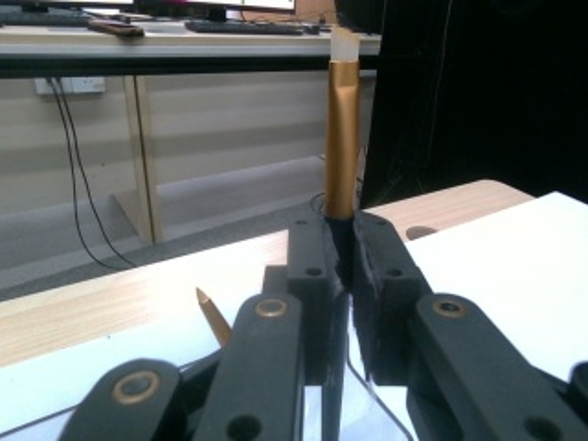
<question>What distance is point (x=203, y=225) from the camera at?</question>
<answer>172.2 centimetres</answer>
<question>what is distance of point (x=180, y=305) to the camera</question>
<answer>33.3 centimetres</answer>
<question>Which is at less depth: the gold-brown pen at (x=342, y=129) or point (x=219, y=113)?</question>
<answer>the gold-brown pen at (x=342, y=129)</answer>
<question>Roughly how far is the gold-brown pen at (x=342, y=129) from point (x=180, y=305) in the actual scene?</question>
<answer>27.5 centimetres</answer>
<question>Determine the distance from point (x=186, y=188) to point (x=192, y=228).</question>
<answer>17.3 centimetres</answer>
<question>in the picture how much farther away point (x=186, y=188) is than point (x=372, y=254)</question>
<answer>156.8 centimetres</answer>
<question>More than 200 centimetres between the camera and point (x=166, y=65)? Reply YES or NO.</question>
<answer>NO</answer>
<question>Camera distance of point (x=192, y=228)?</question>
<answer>168.8 centimetres</answer>
